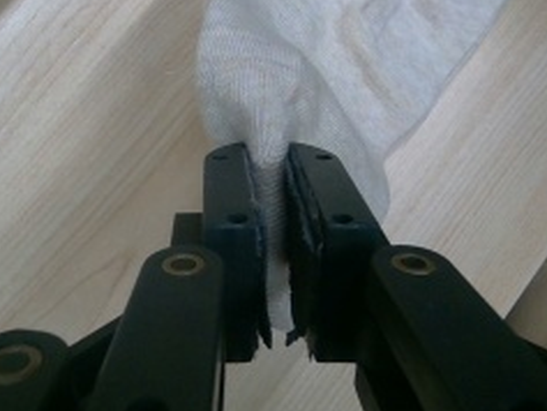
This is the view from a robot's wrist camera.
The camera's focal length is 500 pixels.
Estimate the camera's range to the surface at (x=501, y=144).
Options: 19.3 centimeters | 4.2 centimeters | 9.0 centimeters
19.3 centimeters
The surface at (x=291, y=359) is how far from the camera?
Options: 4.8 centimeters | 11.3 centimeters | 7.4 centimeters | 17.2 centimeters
17.2 centimeters
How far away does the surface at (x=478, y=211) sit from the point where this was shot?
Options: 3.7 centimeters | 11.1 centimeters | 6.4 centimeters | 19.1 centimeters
19.1 centimeters
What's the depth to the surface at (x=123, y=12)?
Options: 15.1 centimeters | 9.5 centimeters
15.1 centimeters
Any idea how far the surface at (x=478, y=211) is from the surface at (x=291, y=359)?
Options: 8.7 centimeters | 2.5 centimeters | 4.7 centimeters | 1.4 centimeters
8.7 centimeters
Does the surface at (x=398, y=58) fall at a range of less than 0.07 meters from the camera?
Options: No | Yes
No
